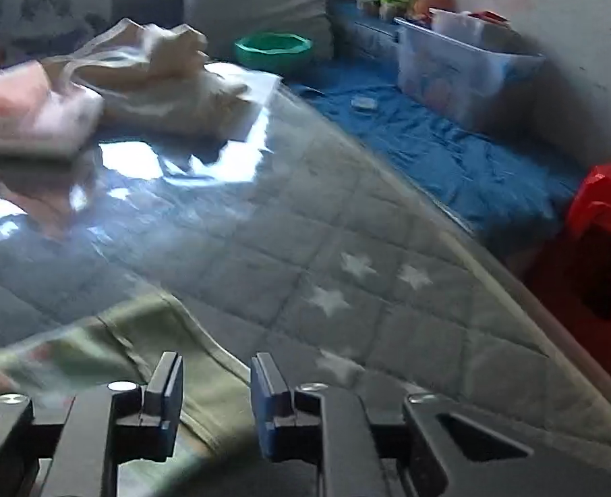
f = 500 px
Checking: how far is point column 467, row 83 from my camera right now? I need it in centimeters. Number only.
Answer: 137.5
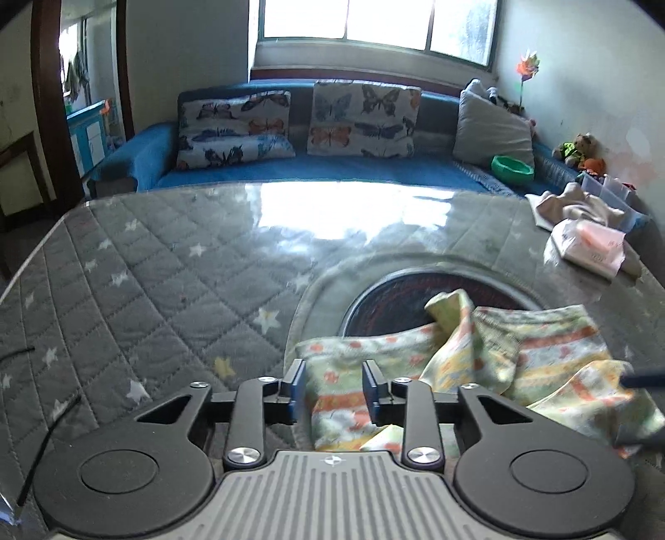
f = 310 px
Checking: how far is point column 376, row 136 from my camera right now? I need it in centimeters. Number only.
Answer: 156.4
